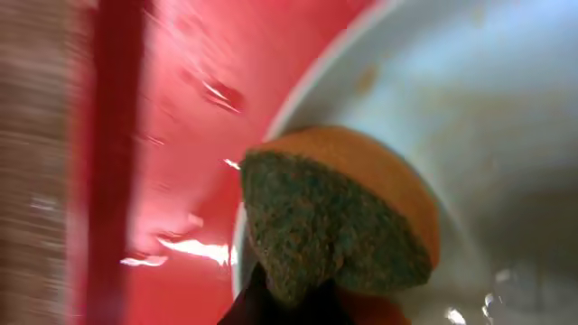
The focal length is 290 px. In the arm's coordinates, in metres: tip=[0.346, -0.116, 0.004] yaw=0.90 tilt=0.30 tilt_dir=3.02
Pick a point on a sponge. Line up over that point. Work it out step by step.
Sponge: at (334, 225)
Going straight down, the gripper lands at: (290, 252)
Gap right in the picture ≈ 0.015 m
Gap up in the picture ≈ 0.023 m
Picture right, in the arm's axes = (cos(yaw), sin(yaw)) = (cos(0.90), sin(0.90)) = (0.622, 0.783)
Picture up, in the arm's axes = (-sin(yaw), cos(yaw)) = (-0.783, 0.622)
Move = gap right × picture right + gap up × picture up = 0.015 × (0.622, 0.783) + 0.023 × (-0.783, 0.622) = (-0.009, 0.026) m
Goal = tip + move = (0.346, -0.116) + (-0.009, 0.026) = (0.337, -0.090) m
Distance to move = √((-0.009)² + 0.026²) = 0.028 m
Lined up to begin with (within 0.02 m)? 0.028 ≥ 0.02, so no
